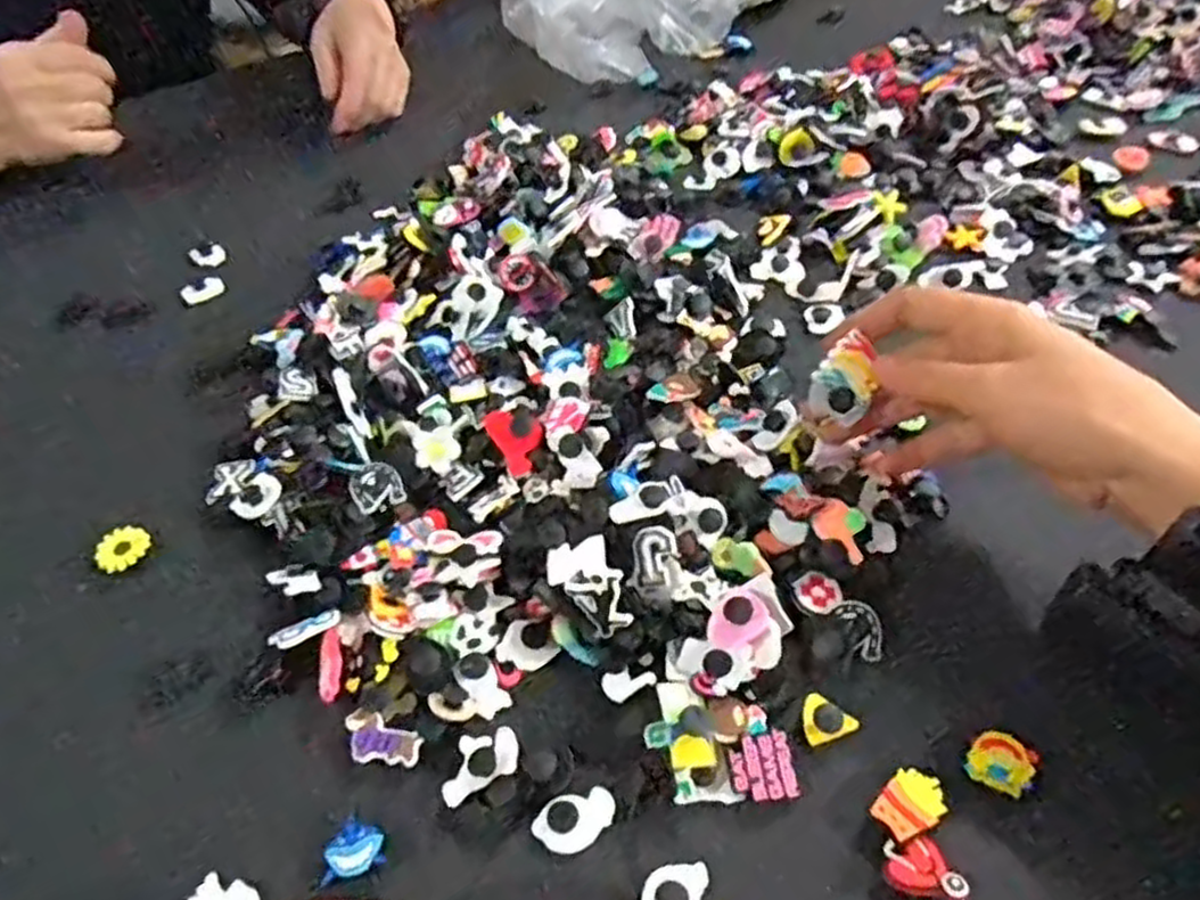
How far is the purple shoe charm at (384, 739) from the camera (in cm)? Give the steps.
Edge pixels: (345, 727), (424, 740)
Physical size ≈ 3.2 cm
Size in pixels = √((424 - 345)² + (740 - 727)²) = 80 px
Focal length ≈ 840 px
Distance = focal length × physical size / size in pixels = 840 × 3.2 / 80 = 33.6 cm
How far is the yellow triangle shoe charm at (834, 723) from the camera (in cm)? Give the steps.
Edge pixels: (801, 723), (860, 723)
Physical size ≈ 2.3 cm
Size in pixels = 860 - 801 = 59 px
Distance = focal length × physical size / size in pixels = 840 × 2.3 / 59 = 32.7 cm
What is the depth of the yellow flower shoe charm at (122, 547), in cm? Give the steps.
Edge pixels: (94, 548), (151, 547)
Physical size ≈ 2.8 cm
Size in pixels = √((151 - 94)² + (548 - 547)²) = 57 px
Distance = focal length × physical size / size in pixels = 840 × 2.8 / 57 = 41.3 cm
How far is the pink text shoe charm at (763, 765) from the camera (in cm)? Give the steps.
Edge pixels: (757, 733), (773, 801)
Physical size ≈ 2.6 cm
Size in pixels = √((773 - 757)² + (801 - 733)²) = 70 px
Distance = focal length × physical size / size in pixels = 840 × 2.6 / 70 = 31.2 cm
